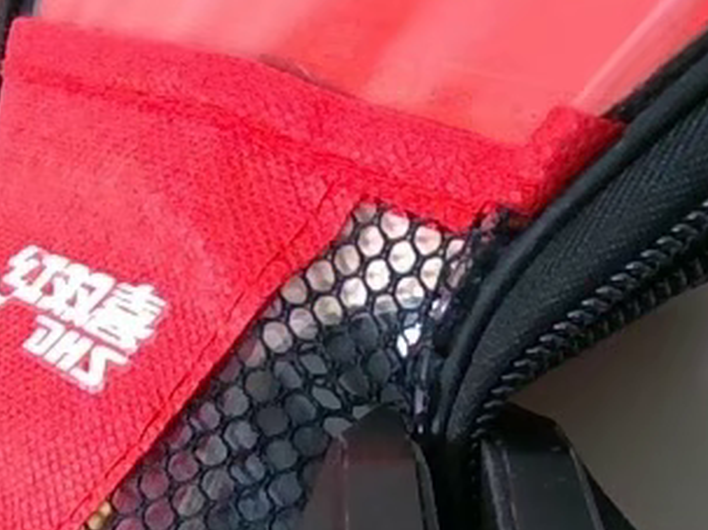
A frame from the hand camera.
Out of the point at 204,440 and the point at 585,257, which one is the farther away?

Seen from the camera, of the point at 204,440 and the point at 585,257 the further one is the point at 204,440.

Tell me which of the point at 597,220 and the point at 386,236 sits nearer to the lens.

Comparing the point at 597,220 with the point at 386,236, the nearer to the camera is the point at 597,220.

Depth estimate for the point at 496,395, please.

From the look of it, the point at 496,395 is 0.08 m from the camera.

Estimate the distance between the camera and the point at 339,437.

The estimated depth of the point at 339,437 from the camera is 0.08 m.

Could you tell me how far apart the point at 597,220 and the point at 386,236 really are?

The real-world distance between the point at 597,220 and the point at 386,236 is approximately 0.03 m.

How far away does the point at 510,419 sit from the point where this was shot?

Relative to the camera, the point at 510,419 sits at a depth of 0.08 m.

